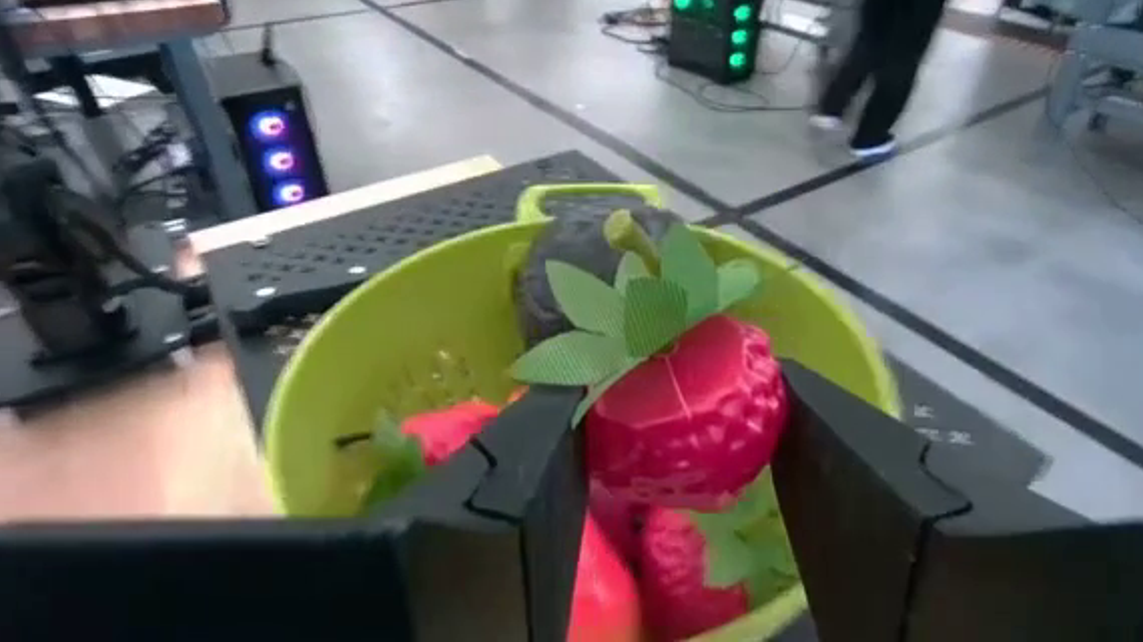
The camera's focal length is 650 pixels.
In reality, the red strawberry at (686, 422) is 30 millimeters wide.
